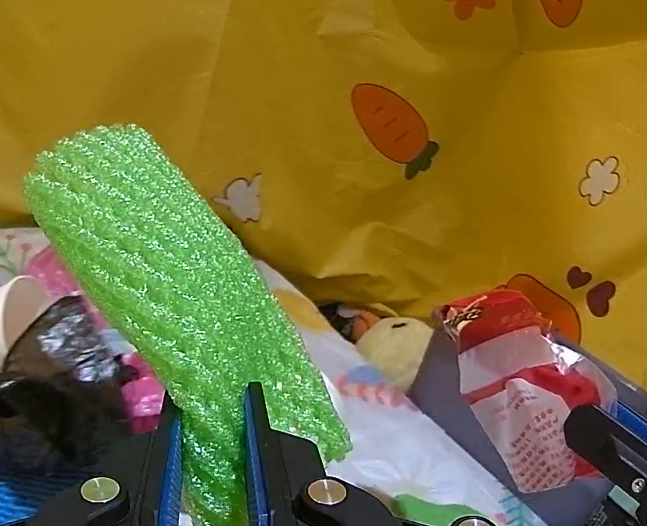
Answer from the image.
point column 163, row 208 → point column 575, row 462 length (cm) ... 17.3
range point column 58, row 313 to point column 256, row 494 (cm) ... 17.1
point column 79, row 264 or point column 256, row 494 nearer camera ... point column 256, row 494
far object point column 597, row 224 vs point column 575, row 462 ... point column 597, row 224
